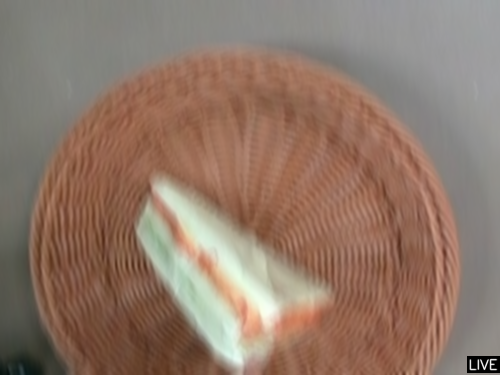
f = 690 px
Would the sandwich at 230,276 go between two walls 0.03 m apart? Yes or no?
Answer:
No.
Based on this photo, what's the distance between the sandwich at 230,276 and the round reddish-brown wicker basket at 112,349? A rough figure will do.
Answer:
About 0.12 m.
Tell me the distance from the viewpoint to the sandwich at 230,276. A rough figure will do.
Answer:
About 0.43 m.
